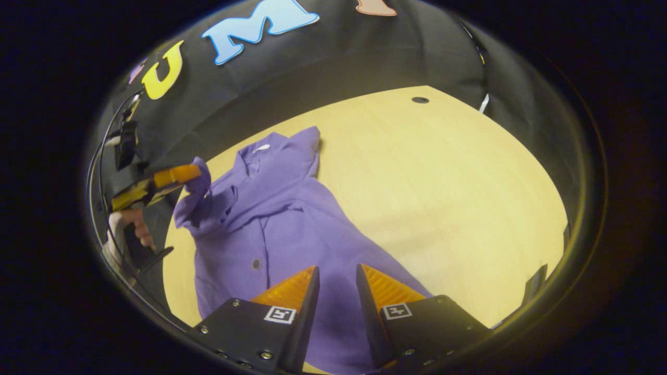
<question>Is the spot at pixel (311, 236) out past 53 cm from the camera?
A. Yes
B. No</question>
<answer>B.</answer>
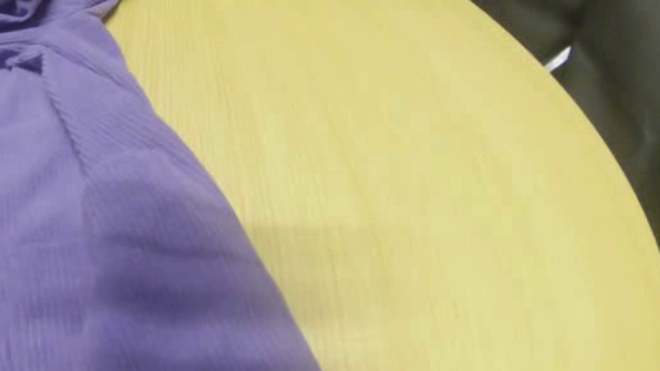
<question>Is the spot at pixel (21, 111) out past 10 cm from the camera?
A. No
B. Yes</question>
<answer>B.</answer>
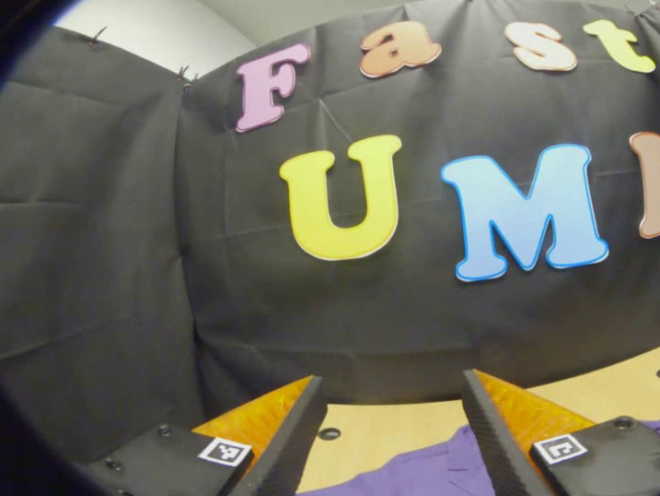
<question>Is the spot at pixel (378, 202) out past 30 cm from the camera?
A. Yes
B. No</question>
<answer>A.</answer>
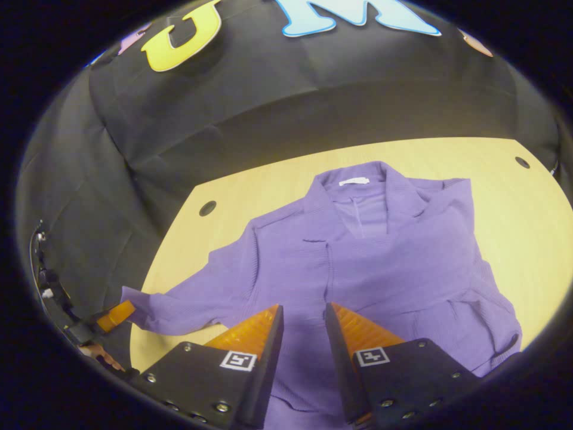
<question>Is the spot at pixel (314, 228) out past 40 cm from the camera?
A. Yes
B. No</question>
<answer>B.</answer>
